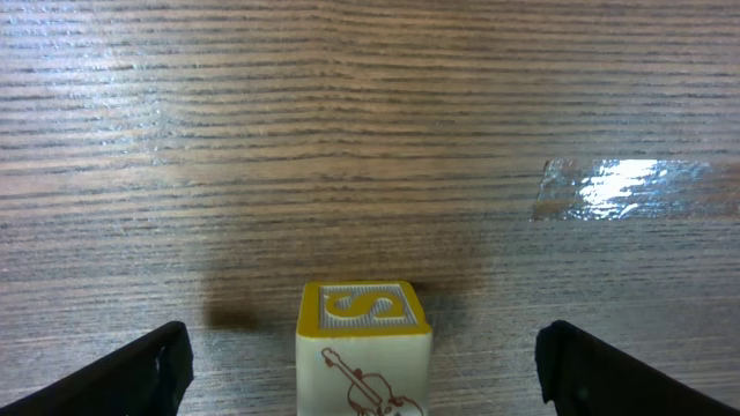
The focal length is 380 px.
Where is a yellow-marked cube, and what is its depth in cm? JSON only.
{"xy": [363, 334], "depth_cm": 8.0}
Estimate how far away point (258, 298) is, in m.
0.106
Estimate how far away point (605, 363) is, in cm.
7.2
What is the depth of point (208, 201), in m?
0.099
